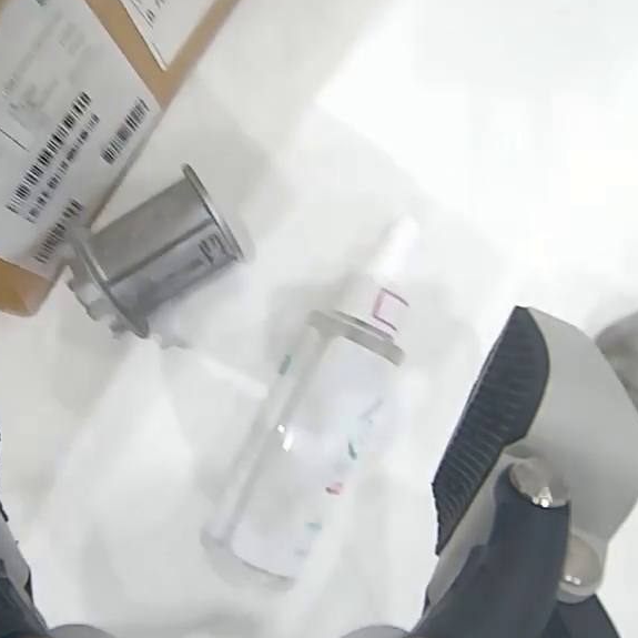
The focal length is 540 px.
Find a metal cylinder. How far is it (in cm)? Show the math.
Pixel: (162, 249)
Edge pixels: (82, 304), (213, 204)
Size in pixels = √((213 - 82)² + (304 - 204)²) = 165 px
Actual size ≈ 6.5 cm
Depth = focal length × actual size / size in pixels = 540 × 6.5 / 165 = 21.3 cm
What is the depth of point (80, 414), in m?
0.256
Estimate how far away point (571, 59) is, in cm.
22.5
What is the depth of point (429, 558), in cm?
20.3
